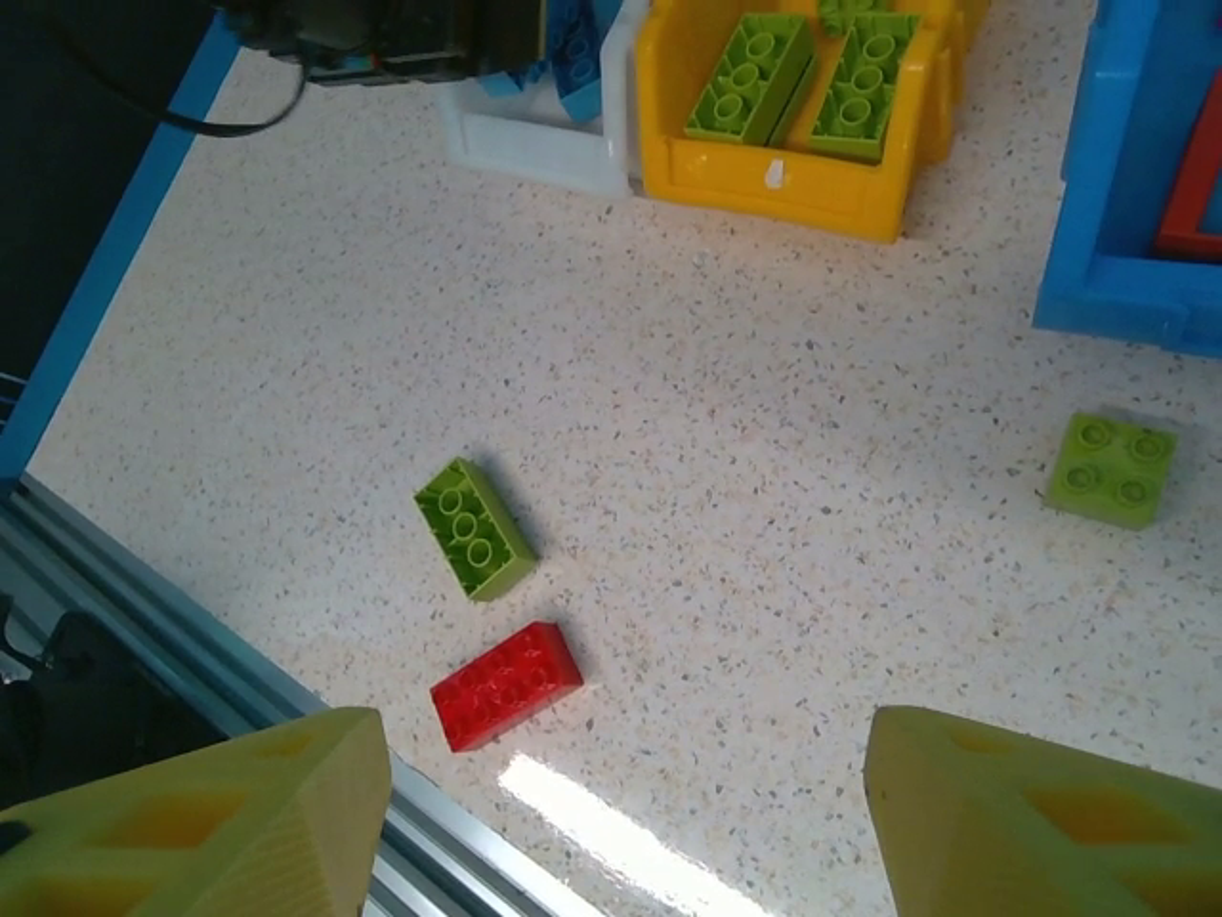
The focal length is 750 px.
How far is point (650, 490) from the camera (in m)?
0.343
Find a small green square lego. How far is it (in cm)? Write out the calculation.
Pixel: (1110, 469)
Edges: (1097, 519), (1125, 420)
Size in the image = sqrt((1125 - 1097)^2 + (519 - 420)^2) = 103 px
Actual size: about 3.6 cm
Distance from the camera = focal length * actual size / size in the image = 750 * 3.6 / 103 = 26.2 cm
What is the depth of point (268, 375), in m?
0.471
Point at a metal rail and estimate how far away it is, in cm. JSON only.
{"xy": [117, 575], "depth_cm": 48.4}
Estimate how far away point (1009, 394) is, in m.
0.290
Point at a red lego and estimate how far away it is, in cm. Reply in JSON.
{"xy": [505, 684], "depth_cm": 32.7}
